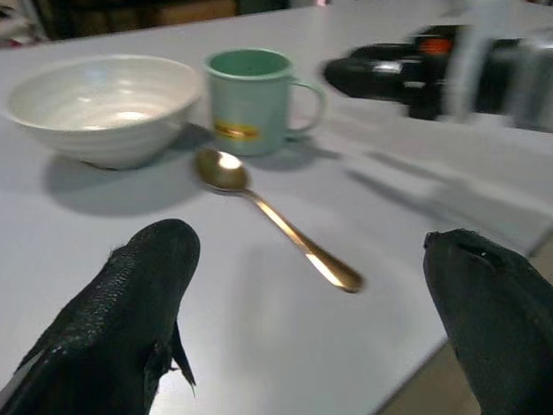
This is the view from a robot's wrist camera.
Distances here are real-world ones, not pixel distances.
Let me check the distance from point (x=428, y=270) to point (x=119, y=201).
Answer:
25.5 centimetres.
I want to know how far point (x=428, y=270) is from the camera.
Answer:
10.0 centimetres.
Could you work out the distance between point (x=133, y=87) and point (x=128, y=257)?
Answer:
33.3 centimetres.
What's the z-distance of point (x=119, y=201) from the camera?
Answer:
29.0 centimetres.
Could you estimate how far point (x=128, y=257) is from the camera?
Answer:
7.4 centimetres.
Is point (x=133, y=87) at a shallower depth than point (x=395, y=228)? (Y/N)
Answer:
N.
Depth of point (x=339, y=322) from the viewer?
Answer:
21.7 centimetres.
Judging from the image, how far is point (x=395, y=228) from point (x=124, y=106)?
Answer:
28.1 centimetres.
